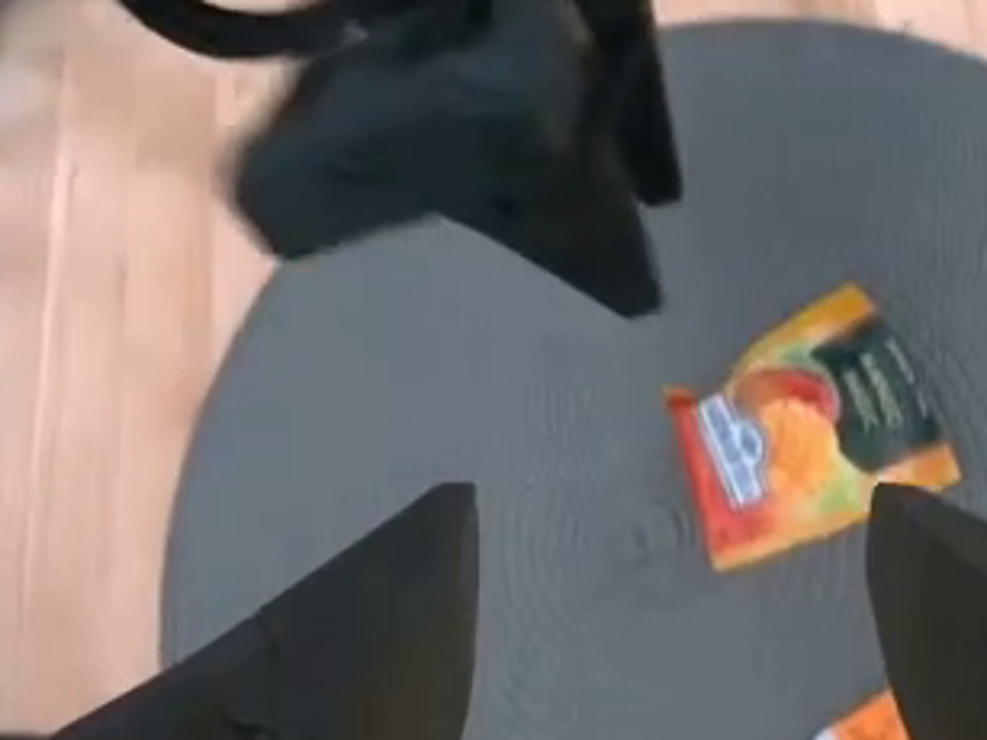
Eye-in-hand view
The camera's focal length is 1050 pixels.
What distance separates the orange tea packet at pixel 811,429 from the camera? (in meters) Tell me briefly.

Estimated at 0.314 m.

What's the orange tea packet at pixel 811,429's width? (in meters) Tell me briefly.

Best guess: 0.074 m.

